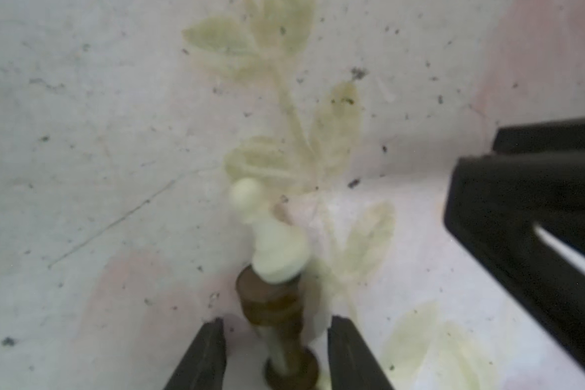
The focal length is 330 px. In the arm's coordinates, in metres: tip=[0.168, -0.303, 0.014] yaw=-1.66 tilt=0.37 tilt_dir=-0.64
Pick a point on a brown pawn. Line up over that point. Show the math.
Brown pawn: at (272, 304)
Spot straight below the gripper: (278, 340)
Gap right in the picture ≈ -0.003 m
Gap up in the picture ≈ 0.015 m
Picture right, in the arm's axes = (cos(yaw), sin(yaw)) = (cos(-1.66), sin(-1.66)) = (-0.089, -0.996)
Picture up, in the arm's axes = (-sin(yaw), cos(yaw)) = (0.996, -0.089)
Move = gap right × picture right + gap up × picture up = -0.003 × (-0.089, -0.996) + 0.015 × (0.996, -0.089) = (0.015, 0.002) m
New position = tip + move = (0.168, -0.303) + (0.015, 0.002) = (0.183, -0.301) m
Length of the move = √(0.015² + 0.002²) = 0.015 m
Lined up to begin with (within 0.02 m)? 0.015 < 0.02, so yes
